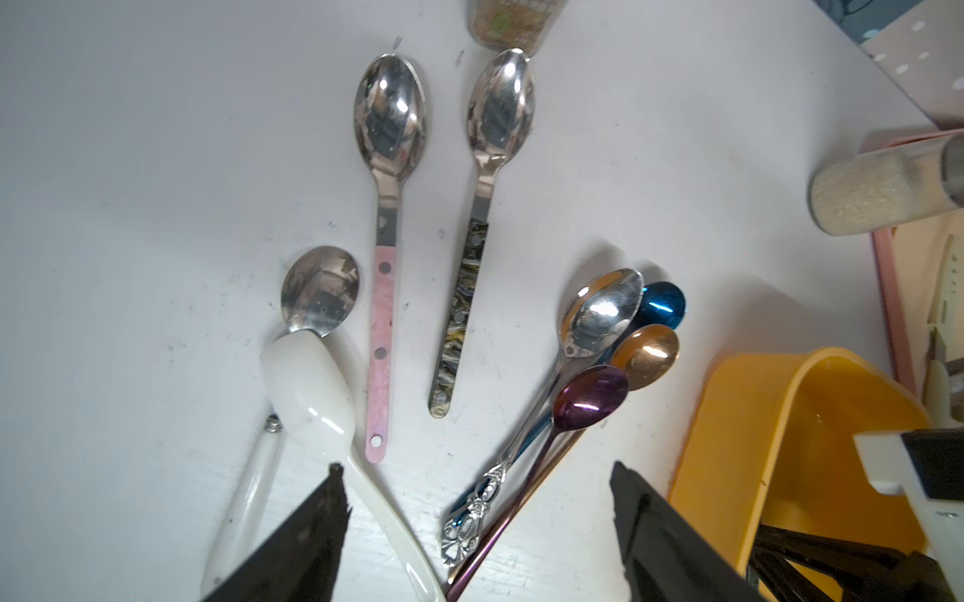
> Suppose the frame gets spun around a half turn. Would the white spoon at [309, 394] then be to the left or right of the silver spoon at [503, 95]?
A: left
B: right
B
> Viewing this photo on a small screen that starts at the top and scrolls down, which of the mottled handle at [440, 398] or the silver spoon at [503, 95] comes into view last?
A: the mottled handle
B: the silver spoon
A
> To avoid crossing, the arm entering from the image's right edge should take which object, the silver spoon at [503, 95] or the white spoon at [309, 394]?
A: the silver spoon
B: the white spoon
A
